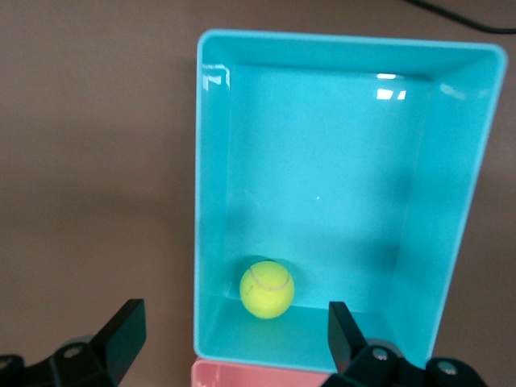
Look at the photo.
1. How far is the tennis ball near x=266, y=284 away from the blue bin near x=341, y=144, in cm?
About 18.0 centimetres.
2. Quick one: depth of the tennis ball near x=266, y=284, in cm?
About 35.3 centimetres.
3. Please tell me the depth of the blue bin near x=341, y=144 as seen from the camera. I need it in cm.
About 35.6 centimetres.
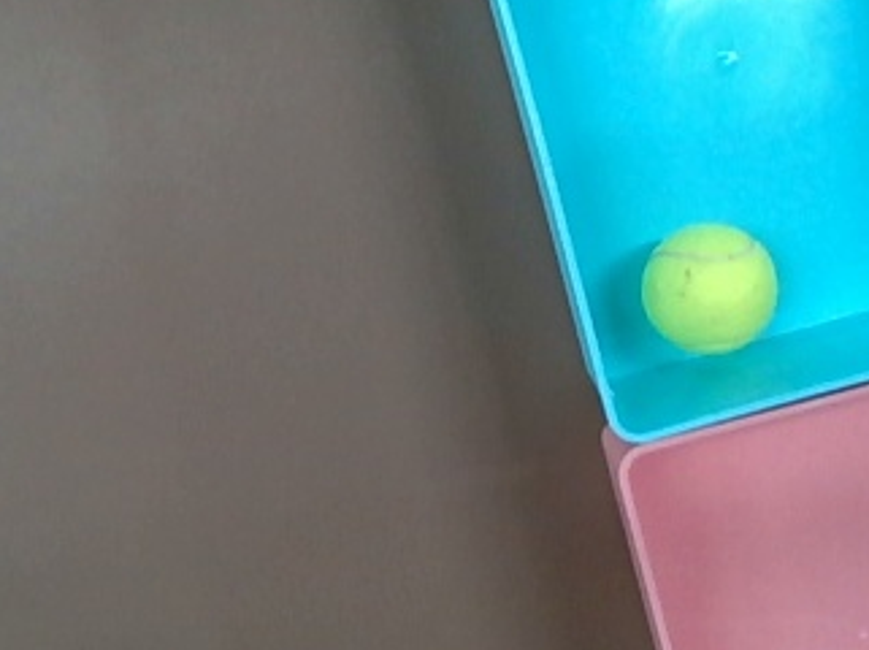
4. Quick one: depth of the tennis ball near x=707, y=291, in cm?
About 51.2 centimetres.
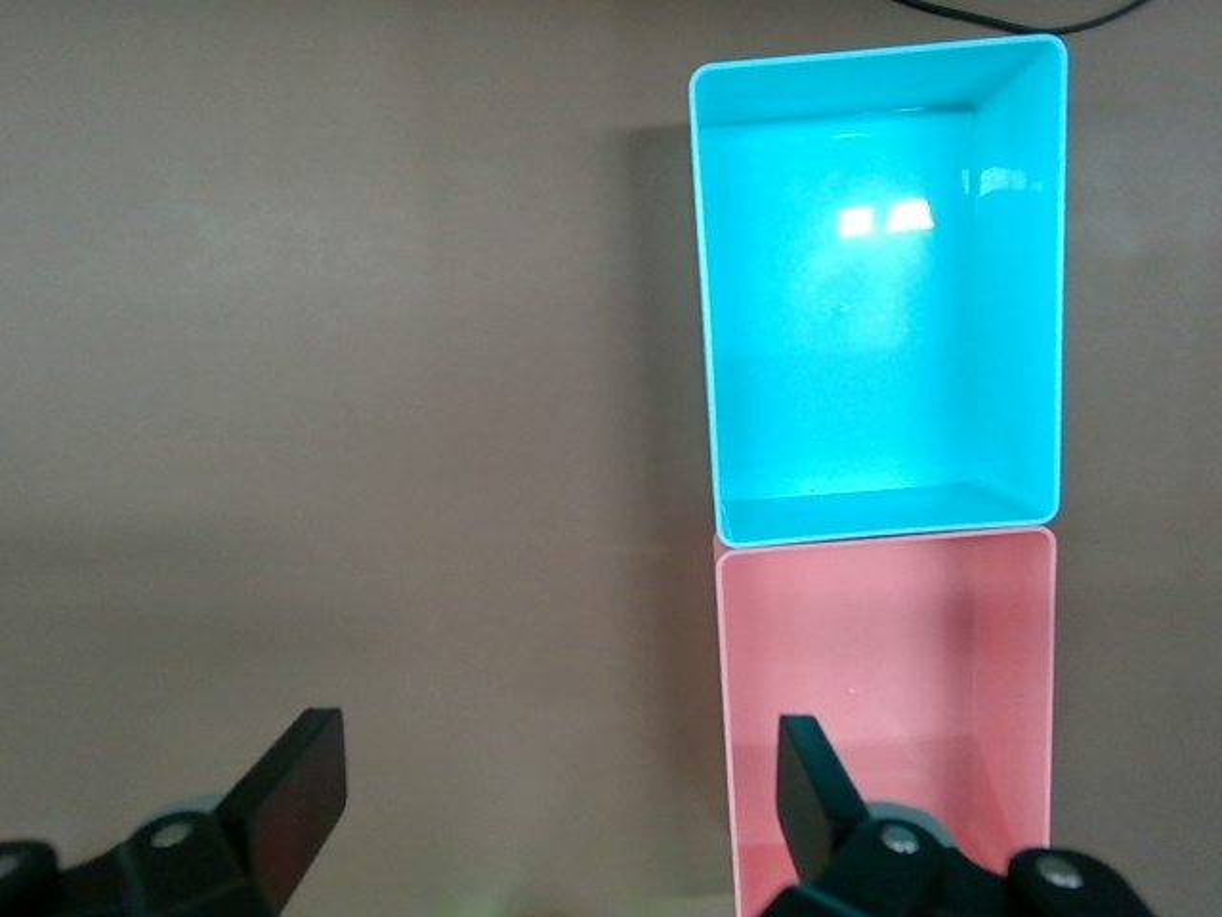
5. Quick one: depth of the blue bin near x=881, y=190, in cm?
About 57.8 centimetres.
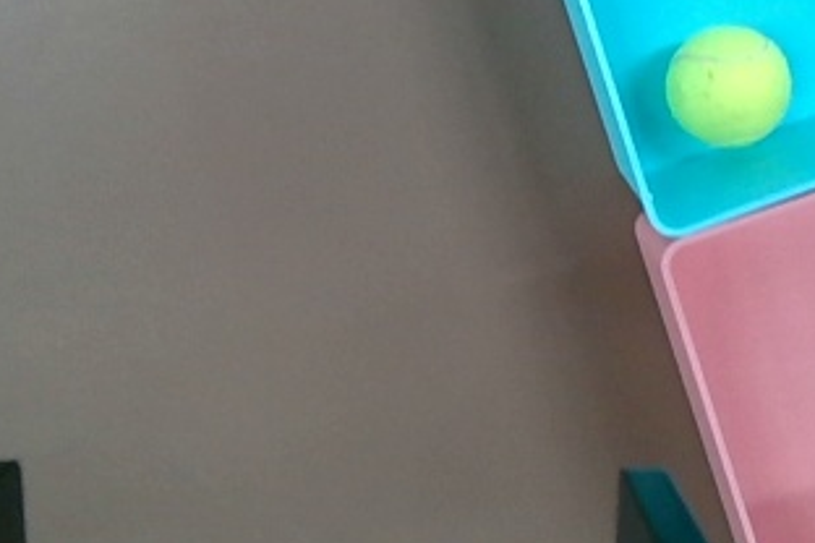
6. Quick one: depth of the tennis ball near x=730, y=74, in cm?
About 53.2 centimetres.
